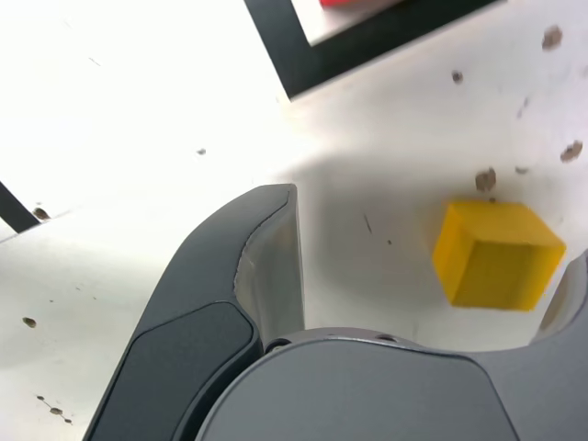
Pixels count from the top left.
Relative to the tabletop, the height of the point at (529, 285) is 1.6 inches.
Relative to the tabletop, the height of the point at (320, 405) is 5.6 inches.
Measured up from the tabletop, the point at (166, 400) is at 5.5 inches.
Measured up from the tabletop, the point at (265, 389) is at 5.5 inches.
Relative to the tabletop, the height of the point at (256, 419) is 5.7 inches.
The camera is 6.8 inches above the tabletop.
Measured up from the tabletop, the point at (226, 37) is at 0.0 inches.
